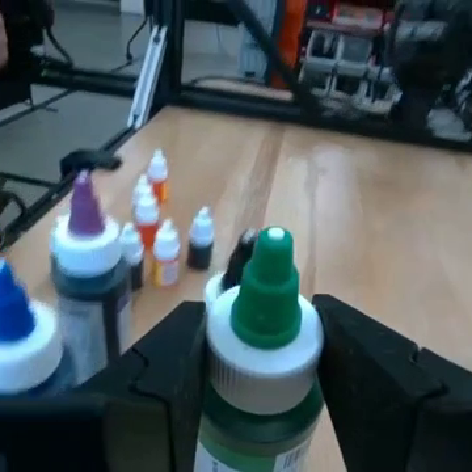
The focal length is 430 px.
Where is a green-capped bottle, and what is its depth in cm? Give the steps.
Position in the image: (258, 336)
Endpoints: (210, 347), (318, 356)
Apparent size = sqrt((318 - 210)**2 + (356 - 347)**2) = 108 px
True size ~ 2.3 cm
Distance from the camera = focal length * true size / apparent size = 430 * 2.3 / 108 = 9.2 cm
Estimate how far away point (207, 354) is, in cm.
9.1
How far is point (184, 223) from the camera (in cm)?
37.1
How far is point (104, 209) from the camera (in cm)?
37.9
